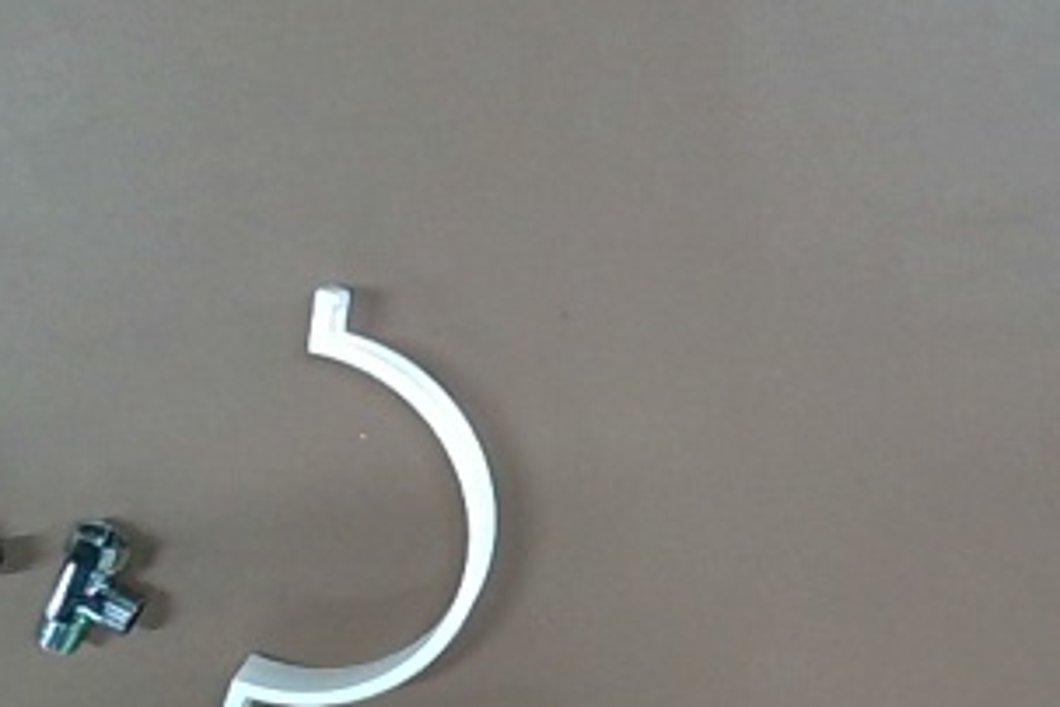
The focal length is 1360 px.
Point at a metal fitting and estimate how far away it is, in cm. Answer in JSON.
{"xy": [85, 600], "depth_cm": 57.6}
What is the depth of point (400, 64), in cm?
53.2
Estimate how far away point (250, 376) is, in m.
0.565
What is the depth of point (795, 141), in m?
0.532
